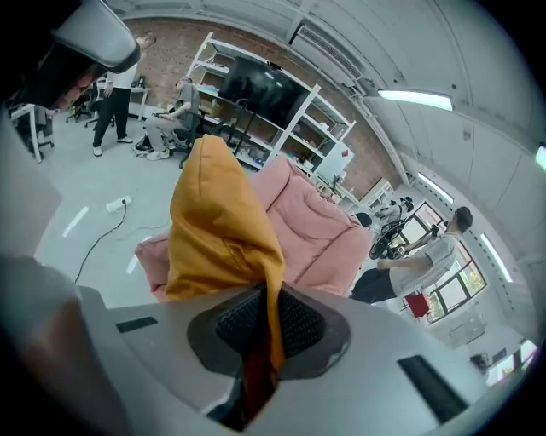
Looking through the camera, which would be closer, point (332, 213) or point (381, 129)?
point (332, 213)

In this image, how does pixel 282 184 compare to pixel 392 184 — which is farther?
pixel 392 184

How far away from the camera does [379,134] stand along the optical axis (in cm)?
230.2

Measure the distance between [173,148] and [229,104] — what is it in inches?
48.24

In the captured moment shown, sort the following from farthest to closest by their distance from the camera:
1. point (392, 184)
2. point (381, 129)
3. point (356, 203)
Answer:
point (392, 184)
point (356, 203)
point (381, 129)

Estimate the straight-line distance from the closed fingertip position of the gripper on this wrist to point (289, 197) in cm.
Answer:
50.6

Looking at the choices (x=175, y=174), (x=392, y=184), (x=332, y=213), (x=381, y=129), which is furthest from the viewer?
(x=392, y=184)

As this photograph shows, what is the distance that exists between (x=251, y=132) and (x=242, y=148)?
42.5cm

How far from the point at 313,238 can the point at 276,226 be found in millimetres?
179

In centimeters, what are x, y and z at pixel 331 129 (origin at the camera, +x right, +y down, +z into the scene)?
(127.4, -200.0, 239.3)

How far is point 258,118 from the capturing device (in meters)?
2.228

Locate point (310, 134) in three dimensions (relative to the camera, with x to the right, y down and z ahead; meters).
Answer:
(0.808, -1.862, 2.481)

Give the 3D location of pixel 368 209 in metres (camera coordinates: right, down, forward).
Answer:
(2.952, -0.302, 3.530)

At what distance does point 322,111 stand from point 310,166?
1213mm

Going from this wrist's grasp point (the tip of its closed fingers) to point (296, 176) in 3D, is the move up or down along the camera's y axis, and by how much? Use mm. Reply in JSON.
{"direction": "up", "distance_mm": 256}

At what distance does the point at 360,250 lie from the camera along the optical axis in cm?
48.3

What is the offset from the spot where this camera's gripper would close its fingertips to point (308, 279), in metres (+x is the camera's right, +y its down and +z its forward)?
(0.155, 0.212, 0.412)

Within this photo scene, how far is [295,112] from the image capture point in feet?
5.208

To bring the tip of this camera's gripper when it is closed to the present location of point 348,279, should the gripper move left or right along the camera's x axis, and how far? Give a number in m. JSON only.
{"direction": "right", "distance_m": 0.296}

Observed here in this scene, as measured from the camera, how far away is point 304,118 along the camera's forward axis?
202.0 centimetres

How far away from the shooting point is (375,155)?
2.847 meters

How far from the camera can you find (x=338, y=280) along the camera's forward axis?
0.443 m

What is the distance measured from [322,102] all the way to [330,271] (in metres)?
2.571

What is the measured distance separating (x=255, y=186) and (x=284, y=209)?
16.9 centimetres

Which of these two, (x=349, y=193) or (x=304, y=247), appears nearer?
(x=304, y=247)

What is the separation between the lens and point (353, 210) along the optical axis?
3327 millimetres

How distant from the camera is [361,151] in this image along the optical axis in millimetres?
2764
